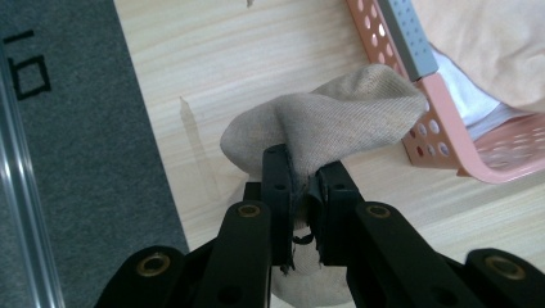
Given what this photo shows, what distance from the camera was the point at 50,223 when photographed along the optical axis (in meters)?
0.87

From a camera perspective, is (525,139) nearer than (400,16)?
No

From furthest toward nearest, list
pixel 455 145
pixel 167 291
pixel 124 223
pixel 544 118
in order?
pixel 124 223
pixel 544 118
pixel 455 145
pixel 167 291

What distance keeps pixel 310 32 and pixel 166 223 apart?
31.15 inches

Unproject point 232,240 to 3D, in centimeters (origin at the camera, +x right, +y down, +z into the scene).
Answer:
(-0.9, 1.9, 6.1)

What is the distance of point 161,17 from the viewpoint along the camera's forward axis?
0.24 metres

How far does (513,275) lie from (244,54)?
0.728 feet

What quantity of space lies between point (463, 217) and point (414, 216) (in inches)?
1.57

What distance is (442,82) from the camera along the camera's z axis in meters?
0.15

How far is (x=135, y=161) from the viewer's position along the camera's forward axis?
2.874 ft

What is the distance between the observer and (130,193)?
87.0cm

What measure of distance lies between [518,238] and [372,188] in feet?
0.41

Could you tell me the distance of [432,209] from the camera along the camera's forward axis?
22.5cm

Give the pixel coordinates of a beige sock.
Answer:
[334,116]

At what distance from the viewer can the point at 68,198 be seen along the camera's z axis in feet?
2.86

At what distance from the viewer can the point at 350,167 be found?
0.23 m

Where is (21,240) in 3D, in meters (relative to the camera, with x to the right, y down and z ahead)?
(-0.770, 0.265, 0.849)

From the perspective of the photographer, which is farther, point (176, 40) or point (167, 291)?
point (176, 40)
